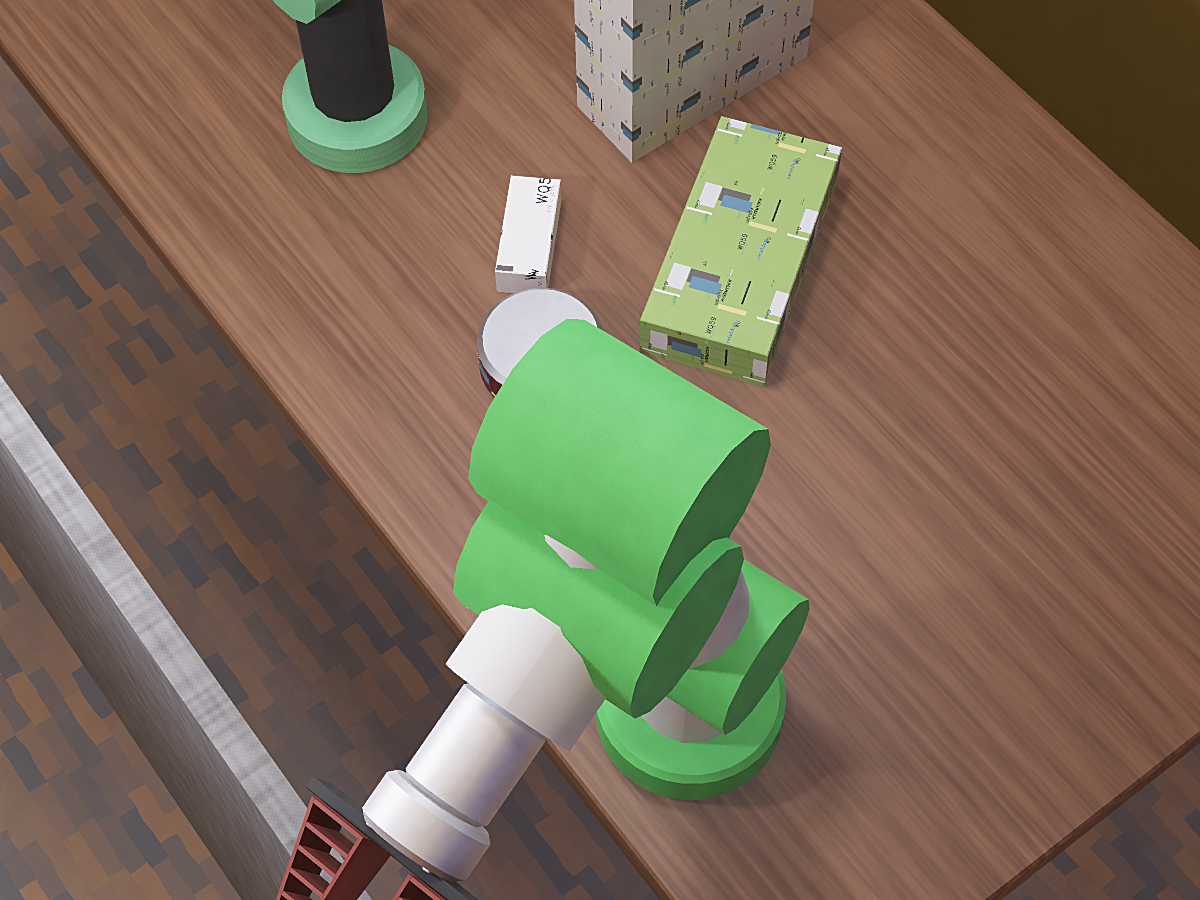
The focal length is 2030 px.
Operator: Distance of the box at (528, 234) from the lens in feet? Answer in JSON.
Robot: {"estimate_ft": 4.6}
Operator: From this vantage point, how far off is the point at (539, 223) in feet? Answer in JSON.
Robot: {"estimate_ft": 4.6}
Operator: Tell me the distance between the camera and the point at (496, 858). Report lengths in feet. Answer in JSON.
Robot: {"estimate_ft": 6.2}
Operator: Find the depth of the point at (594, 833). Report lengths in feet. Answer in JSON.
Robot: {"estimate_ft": 6.2}
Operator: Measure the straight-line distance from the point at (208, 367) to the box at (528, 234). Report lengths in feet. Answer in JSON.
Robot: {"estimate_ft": 2.8}
